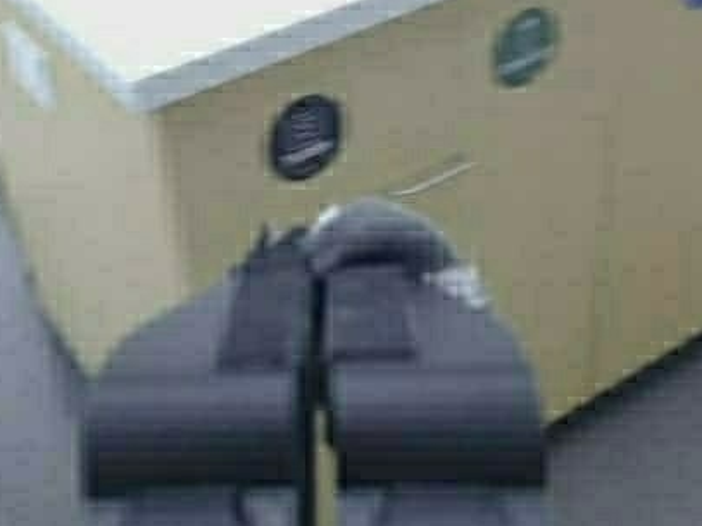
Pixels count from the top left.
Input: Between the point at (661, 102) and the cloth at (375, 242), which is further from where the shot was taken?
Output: point at (661, 102)
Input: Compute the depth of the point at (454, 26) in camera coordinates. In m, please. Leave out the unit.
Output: 1.069
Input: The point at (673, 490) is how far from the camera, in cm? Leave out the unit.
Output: 152.5
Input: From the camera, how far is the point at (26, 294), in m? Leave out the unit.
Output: 1.957
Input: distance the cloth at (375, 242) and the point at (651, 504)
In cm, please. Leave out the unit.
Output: 148.1
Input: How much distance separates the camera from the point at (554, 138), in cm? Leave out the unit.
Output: 125.3
